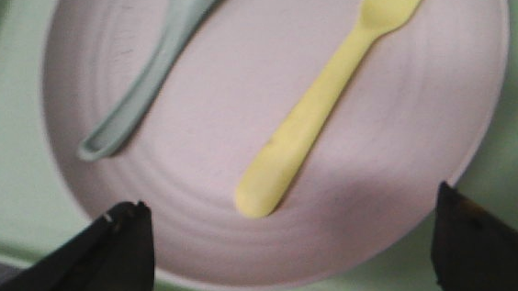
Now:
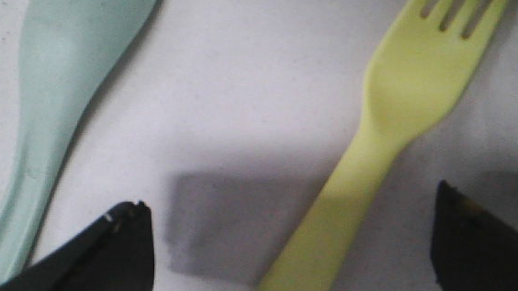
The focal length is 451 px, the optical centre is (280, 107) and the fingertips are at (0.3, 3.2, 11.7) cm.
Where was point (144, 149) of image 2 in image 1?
[231, 42]
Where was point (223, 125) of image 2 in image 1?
[278, 29]
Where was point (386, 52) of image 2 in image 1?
out of view
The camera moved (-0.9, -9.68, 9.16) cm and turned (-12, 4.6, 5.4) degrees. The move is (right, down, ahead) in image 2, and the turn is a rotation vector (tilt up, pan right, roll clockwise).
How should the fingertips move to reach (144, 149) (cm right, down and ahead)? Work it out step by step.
Same point in image 1: (231, 42)
Lens distortion: small
With the camera's turn undone = (231, 42) rotated by (12, -4.6, -5.4) degrees = (179, -53)
Shift in y = -53 - 149 = -202 px
Pixels from centre = -53 - 107 = -160 px
Depth = (focal length * move down - pixels from centre * move ahead) / shift = (451 * (-9.68) - (-160) * 9.16) / (-202) = (-4365.68 - (-1465.6)) / (-202) = -2900.08 / (-202) = 14.4 cm
Right of the camera = (x - centre x) * depth / focal length = (144 - 280) * 14.4 / 451 = -4.3 cm
Down from the camera = (y - centre y) * depth / focal length = (149 - 107) * 14.4 / 451 = 1.3 cm
From the fingertips = (right, down, depth) - fingertips = (-4.3, 1.3, 14.4) - (0.3, 3.2, 11.7) = (-4.6, -1.9, 2.7) cm
Between the fingers? no
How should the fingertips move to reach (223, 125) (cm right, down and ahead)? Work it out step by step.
Same point in image 1: (278, 29)
Lens distortion: small
With the camera's turn undone = (278, 29) rotated by (12, -4.6, -5.4) degrees = (228, -72)
Shift in y = -72 - 125 = -197 px
Pixels from centre = -72 - 107 = -179 px
Depth = (focal length * move down - pixels from centre * move ahead) / shift = (451 * (-9.68) - (-179) * 9.16) / (-197) = (-4365.68 - (-1639.64)) / (-197) = -2726.04 / (-197) = 13.8 cm
Right of the camera = (x - centre x) * depth / focal length = (223 - 280) * 13.8 / 451 = -1.7 cm
Down from the camera = (y - centre y) * depth / focal length = (125 - 107) * 13.8 / 451 = 0.6 cm
From the fingertips = (right, down, depth) - fingertips = (-1.7, 0.6, 13.8) - (0.3, 3.2, 11.7) = (-2.0, -2.6, 2.1) cm
Between the fingers? no
